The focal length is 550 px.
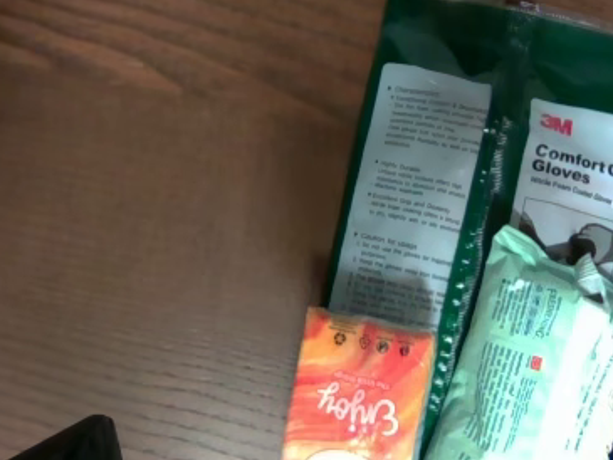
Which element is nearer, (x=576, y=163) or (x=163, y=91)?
(x=576, y=163)

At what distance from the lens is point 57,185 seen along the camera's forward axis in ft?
0.85

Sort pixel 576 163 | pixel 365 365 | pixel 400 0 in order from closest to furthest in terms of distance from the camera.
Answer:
pixel 365 365
pixel 576 163
pixel 400 0

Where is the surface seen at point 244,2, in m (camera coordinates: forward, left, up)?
(0.264, 0.028, 0.106)

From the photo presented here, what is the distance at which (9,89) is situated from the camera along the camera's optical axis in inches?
10.48

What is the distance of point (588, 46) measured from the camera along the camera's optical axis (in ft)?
0.81

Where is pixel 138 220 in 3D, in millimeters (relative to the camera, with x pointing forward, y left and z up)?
(256, 75, 4)

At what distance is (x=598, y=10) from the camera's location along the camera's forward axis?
0.831 feet

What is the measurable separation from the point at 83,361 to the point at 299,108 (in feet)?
0.49

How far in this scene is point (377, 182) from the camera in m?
0.24

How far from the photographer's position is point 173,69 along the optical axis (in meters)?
0.26

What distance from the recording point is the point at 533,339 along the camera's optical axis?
0.20m

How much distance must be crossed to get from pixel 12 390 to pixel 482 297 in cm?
21.0

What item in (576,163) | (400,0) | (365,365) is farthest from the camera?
(400,0)

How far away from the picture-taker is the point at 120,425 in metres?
0.25

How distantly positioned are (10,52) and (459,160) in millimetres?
211

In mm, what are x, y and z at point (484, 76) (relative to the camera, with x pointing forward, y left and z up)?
(245, -82, 70)

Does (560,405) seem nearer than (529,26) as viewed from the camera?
Yes

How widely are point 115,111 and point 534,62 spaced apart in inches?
7.64

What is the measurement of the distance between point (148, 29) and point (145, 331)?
139mm

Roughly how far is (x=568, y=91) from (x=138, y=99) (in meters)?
0.20

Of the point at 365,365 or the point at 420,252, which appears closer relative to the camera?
the point at 365,365

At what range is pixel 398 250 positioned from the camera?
0.24m
